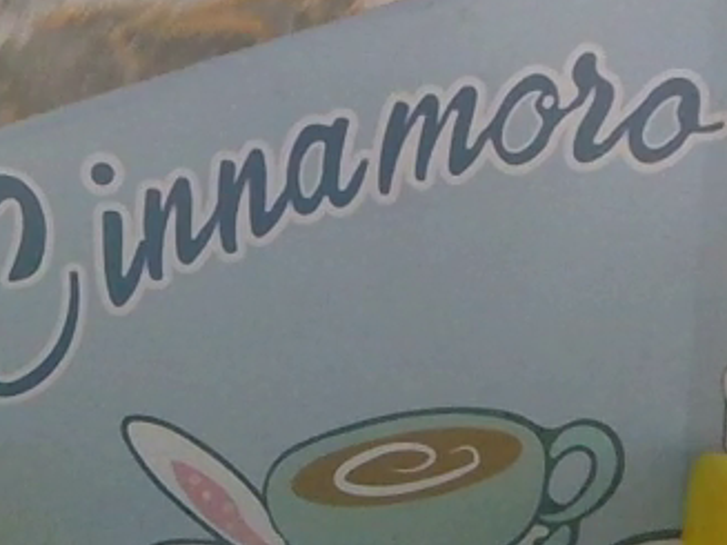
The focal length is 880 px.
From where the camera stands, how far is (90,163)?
0.09 meters

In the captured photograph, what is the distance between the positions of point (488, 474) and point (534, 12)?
0.05m

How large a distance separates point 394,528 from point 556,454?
1.9 cm

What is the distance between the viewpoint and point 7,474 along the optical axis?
0.09 m

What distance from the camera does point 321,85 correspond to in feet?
0.28

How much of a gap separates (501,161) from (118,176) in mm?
39

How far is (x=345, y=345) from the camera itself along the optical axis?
9.2cm

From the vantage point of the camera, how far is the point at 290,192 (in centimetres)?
8.9

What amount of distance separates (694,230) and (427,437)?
35 millimetres

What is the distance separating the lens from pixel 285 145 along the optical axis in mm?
88

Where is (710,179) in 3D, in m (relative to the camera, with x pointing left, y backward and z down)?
(-0.035, -0.092, -0.010)

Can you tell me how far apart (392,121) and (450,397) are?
2.9 centimetres

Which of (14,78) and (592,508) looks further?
(14,78)

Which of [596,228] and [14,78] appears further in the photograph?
[14,78]

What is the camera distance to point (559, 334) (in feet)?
0.31

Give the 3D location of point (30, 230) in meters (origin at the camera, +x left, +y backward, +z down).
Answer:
(0.034, -0.087, -0.004)

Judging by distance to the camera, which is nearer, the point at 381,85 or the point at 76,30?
the point at 381,85

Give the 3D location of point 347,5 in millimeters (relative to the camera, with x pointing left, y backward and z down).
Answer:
(3, -156, -49)

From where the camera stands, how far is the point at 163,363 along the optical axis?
0.09 metres

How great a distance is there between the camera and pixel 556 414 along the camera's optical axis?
0.10 metres

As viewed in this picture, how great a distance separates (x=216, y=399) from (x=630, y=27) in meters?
0.06
